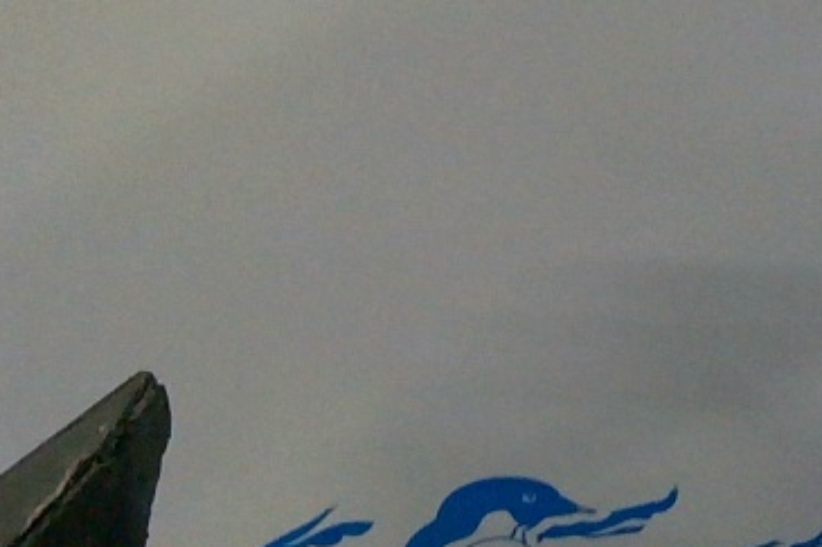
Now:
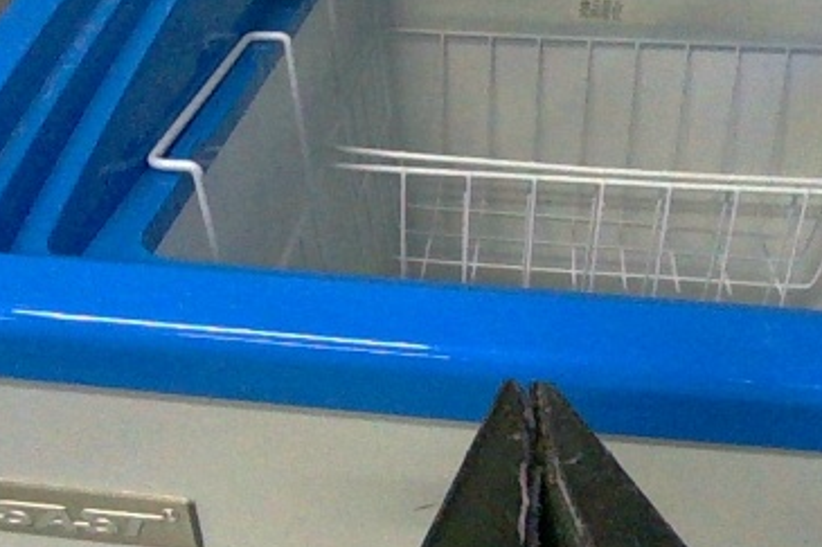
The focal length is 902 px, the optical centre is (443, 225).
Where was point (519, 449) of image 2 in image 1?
on the gripper
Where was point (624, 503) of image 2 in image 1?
on the gripper
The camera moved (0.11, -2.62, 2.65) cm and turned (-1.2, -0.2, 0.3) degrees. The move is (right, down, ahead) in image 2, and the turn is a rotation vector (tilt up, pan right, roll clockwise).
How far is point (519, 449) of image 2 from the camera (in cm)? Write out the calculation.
Same point in image 1: it moves with the camera, so can't triangulate
Estimated depth ≈ 8.5 cm
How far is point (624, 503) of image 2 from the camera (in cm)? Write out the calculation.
Same point in image 1: it moves with the camera, so can't triangulate
Estimated depth ≈ 7.8 cm
